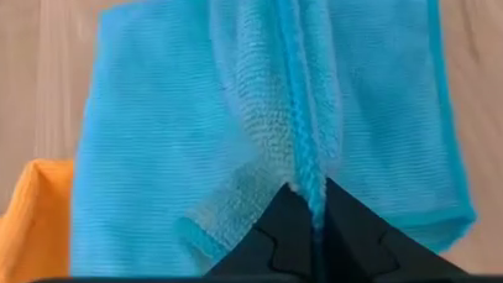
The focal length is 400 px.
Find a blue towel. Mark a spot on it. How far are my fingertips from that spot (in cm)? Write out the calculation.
Where the fingertips would meet: pixel (311, 196), depth ≈ 11.0 cm
Blue towel: pixel (268, 74), depth ≈ 10.9 cm
Ahead = object depth - fingertip depth = 10.9 - 11.0 = -0.1 cm
Right of the fingertips ≈ -1.1 cm
Down from the fingertips ≈ -3.3 cm
Distance = √(ahead² + right² + down²) = √((-0.1)² + (-1.1)² + (-3.3)²) = 3.5 cm
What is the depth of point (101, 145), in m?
0.20
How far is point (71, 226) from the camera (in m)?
0.19
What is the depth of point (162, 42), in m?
0.21
